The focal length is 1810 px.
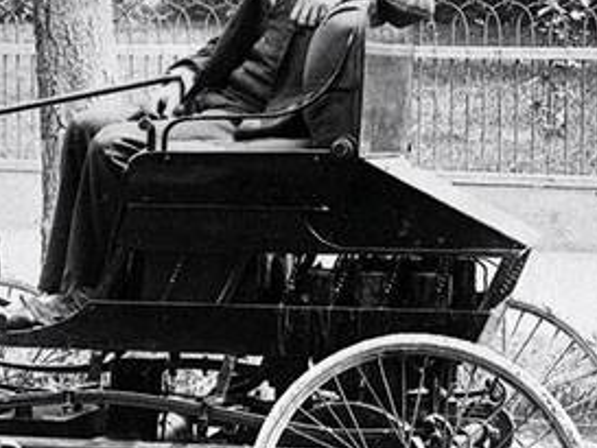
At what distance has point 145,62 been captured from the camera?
35.9ft

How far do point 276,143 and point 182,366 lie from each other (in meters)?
0.66

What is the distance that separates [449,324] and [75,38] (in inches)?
116

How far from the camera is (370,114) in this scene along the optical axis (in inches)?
168

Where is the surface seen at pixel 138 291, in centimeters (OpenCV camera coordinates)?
(-39, 17, 441)

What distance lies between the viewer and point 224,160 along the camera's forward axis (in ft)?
14.0

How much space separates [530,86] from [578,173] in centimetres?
57

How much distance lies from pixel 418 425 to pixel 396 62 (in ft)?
2.93

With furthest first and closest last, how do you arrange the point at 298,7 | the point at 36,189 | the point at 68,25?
the point at 36,189 > the point at 68,25 > the point at 298,7

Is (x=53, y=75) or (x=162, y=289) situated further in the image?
(x=53, y=75)

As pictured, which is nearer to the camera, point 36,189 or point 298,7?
point 298,7

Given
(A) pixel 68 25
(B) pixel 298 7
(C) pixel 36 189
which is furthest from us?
(C) pixel 36 189

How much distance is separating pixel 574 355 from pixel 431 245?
274 centimetres

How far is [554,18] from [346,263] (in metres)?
5.51

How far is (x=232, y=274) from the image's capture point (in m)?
4.35

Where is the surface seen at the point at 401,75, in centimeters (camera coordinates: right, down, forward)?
(25, -37, 457)

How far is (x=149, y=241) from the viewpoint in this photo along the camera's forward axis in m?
4.32

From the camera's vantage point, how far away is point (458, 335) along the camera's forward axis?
440 cm

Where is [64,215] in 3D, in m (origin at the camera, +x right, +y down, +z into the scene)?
(-0.58, -0.02, 4.51)

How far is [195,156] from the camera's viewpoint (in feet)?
13.9

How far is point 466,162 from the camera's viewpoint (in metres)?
10.4

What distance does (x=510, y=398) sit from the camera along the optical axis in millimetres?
4786
